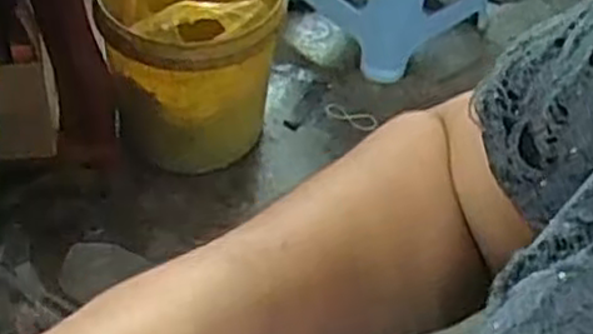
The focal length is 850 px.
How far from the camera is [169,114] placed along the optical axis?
1.242 meters

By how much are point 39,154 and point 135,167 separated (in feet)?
0.505

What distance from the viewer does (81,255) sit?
1.219 m

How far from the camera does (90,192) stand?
1.260 m

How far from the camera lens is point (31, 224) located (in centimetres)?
121.7

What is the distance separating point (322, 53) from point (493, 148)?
1260mm

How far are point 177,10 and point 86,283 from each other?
41.6 cm

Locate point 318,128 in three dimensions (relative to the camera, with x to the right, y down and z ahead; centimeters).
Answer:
(3.5, -6.5, 143.1)

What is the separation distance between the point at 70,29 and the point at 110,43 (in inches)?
2.42

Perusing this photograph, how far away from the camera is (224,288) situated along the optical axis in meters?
0.275

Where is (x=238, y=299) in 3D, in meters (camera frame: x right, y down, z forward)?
(-0.019, 0.043, 0.274)

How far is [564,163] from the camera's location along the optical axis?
303 millimetres

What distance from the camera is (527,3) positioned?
167.3 cm

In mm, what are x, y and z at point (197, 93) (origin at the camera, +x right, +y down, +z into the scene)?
(-140, -104, 1189)

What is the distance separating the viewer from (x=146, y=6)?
125.5cm

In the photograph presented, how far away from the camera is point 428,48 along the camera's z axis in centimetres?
153.7

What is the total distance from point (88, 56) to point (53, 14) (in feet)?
0.444
